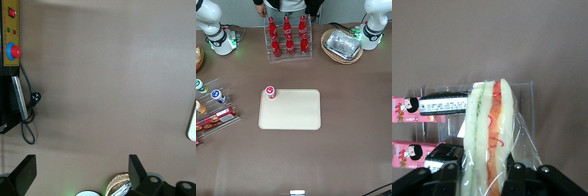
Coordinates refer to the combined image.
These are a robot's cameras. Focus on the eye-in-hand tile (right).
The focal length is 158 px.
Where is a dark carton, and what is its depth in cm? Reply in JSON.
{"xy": [443, 104], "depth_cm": 21.7}
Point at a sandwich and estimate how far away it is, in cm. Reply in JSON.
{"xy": [488, 139], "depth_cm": 13.6}
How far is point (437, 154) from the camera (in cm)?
23.0
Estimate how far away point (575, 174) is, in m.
0.342
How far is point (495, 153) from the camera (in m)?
0.128
